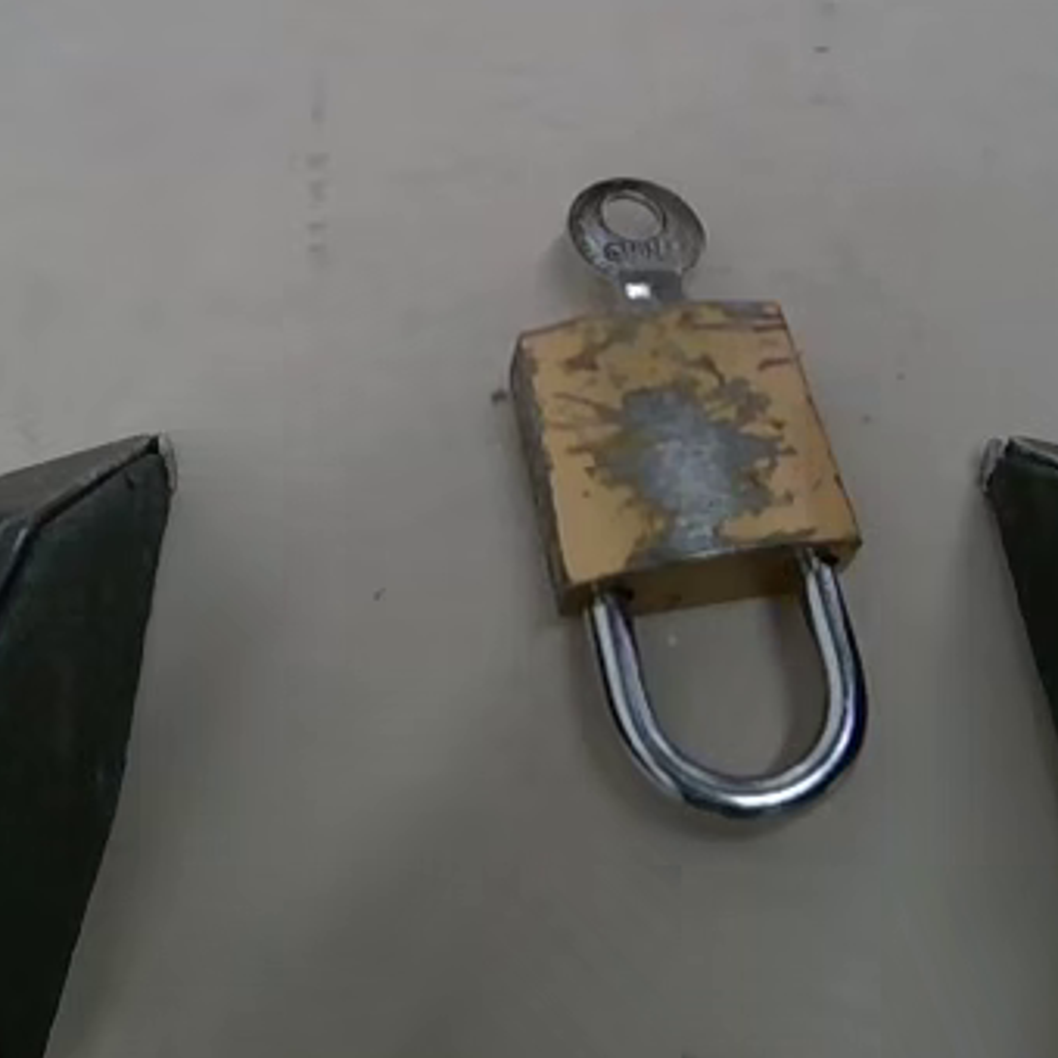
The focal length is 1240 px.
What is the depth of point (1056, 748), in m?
0.09
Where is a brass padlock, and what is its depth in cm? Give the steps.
Pixel: (686, 480)
Edge pixels: (550, 545), (827, 452)
Span in pixels = sqrt((827 - 550)^2 + (545 - 452)^2) = 292 px
Physical span ≈ 2.3 cm
Distance from the camera = focal length * physical span / span in pixels = 1240 * 2.3 / 292 = 9.8 cm
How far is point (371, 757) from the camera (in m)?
0.09
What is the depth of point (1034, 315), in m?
0.11
